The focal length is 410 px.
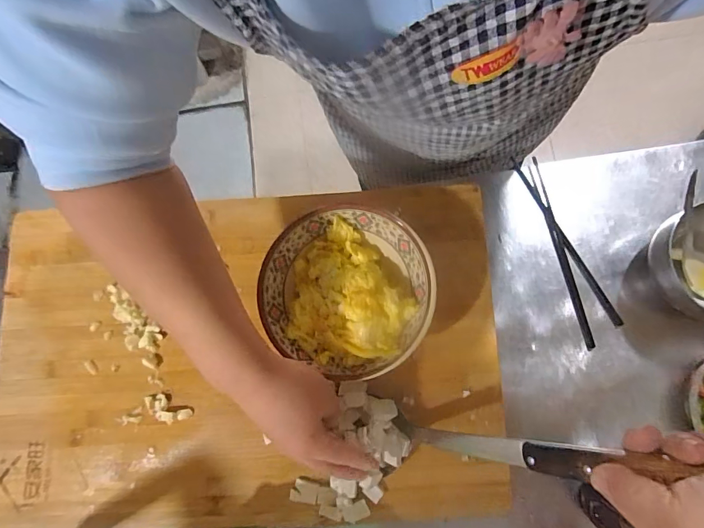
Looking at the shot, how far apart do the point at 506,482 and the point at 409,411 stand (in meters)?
0.122

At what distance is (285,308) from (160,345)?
0.522 feet

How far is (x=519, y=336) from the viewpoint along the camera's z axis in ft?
1.532

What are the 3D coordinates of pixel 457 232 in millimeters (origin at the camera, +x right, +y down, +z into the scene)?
(124, -36, 471)

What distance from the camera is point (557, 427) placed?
1.430ft

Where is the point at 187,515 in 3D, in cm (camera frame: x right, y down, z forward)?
(-17.0, 26.4, 44.4)

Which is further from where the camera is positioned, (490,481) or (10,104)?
(490,481)

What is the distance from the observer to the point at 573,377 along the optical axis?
1.466 feet

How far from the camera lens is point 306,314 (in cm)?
41.4

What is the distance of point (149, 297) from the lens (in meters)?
0.320

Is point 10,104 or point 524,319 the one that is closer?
point 10,104

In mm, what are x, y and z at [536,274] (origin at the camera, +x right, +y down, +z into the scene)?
(221, 13, 475)

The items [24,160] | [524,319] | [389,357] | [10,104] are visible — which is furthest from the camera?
[24,160]

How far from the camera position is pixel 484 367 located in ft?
1.440

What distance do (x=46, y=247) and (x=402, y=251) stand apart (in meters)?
0.421

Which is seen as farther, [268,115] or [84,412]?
[268,115]

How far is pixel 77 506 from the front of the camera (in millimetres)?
461

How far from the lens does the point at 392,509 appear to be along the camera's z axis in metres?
0.428

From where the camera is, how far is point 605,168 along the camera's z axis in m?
0.489

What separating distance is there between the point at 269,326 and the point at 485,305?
0.233 meters

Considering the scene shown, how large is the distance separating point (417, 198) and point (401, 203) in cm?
1.9

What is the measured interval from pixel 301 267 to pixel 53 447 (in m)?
0.335

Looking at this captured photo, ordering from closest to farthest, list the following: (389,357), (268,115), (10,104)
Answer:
(10,104), (389,357), (268,115)
